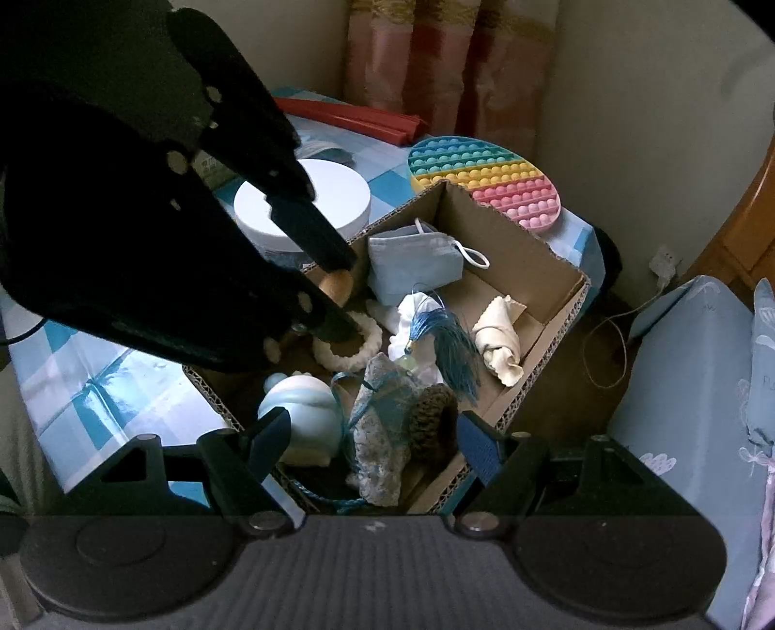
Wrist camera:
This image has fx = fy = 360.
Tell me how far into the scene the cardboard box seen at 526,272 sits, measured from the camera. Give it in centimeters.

around 25.8 cm

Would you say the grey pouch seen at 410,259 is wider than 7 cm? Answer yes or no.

no

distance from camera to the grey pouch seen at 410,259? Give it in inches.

around 9.4 in

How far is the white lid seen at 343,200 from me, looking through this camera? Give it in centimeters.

around 23.5 cm

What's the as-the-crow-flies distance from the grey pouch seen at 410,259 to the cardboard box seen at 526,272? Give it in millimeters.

around 94 mm

